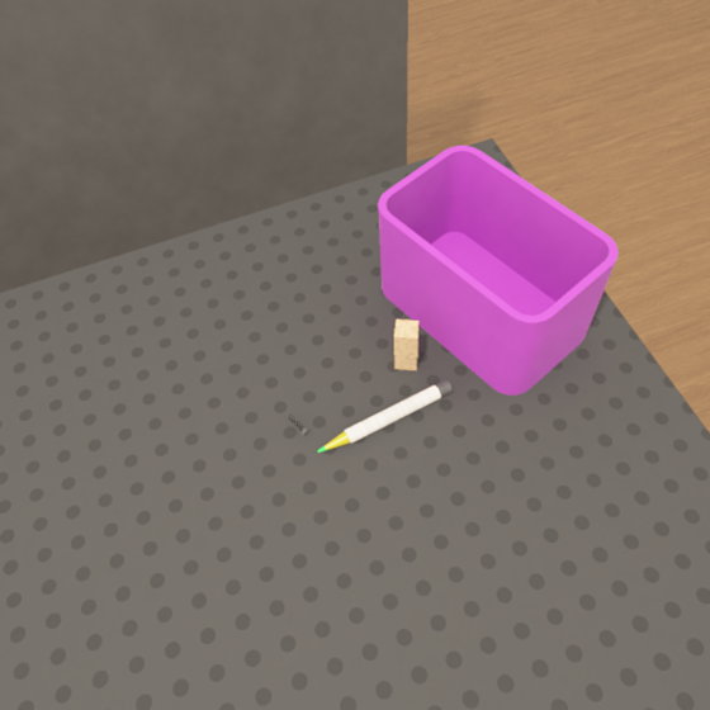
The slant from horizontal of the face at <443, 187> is 90°.
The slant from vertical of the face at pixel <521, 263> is 0°.
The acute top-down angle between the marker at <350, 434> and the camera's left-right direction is 28°.
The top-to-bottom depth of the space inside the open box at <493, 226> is 10.7 centimeters.
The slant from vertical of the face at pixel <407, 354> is 0°.
